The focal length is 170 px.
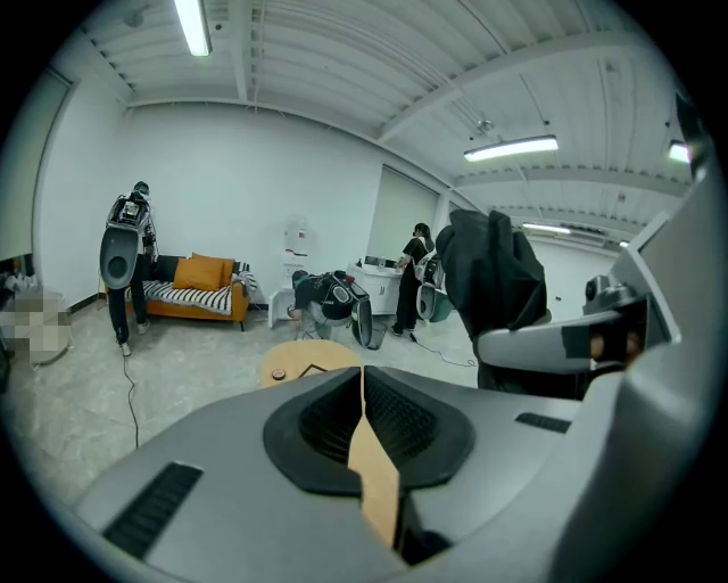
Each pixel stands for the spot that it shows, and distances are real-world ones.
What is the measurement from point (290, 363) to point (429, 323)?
8.479 feet

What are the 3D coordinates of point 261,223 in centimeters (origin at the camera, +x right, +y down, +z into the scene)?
(-119.6, -78.2, 180.5)

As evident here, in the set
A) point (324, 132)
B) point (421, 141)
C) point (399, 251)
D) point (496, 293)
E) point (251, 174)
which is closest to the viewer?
point (496, 293)

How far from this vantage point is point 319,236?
219.0 cm

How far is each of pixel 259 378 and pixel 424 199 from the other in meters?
3.638

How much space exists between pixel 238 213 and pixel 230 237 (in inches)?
11.51

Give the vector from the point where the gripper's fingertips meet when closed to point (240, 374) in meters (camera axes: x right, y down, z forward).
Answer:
(-0.897, 0.569, 0.926)

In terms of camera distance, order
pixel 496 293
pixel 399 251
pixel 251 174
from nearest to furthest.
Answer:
1. pixel 496 293
2. pixel 251 174
3. pixel 399 251

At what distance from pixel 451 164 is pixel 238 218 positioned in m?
3.357

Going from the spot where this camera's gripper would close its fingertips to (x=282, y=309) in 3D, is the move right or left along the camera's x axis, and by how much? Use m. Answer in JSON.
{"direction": "left", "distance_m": 0.945}

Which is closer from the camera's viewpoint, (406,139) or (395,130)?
(395,130)

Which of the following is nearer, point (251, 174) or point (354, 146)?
point (251, 174)

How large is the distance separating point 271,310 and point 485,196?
184.71 inches

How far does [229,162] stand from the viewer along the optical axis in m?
1.406

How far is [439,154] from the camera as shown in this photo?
2.214 metres

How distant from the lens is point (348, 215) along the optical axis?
2310 mm

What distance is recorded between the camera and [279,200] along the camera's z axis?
1829 mm

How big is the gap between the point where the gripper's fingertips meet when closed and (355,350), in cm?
172.9

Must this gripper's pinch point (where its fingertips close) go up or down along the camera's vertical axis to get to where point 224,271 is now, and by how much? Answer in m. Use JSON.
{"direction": "up", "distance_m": 0.252}

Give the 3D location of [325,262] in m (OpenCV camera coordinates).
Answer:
(-0.496, -0.373, 2.330)

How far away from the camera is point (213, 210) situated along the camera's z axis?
4.885ft

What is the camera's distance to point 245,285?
146.3 centimetres

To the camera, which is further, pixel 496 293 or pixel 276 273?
pixel 276 273

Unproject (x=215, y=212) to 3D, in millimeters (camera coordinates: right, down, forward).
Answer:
(-1661, -877, 1510)

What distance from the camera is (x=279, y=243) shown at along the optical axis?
197.0 centimetres

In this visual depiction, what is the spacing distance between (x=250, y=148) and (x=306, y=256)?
1508 mm

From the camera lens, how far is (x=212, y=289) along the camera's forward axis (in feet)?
4.656
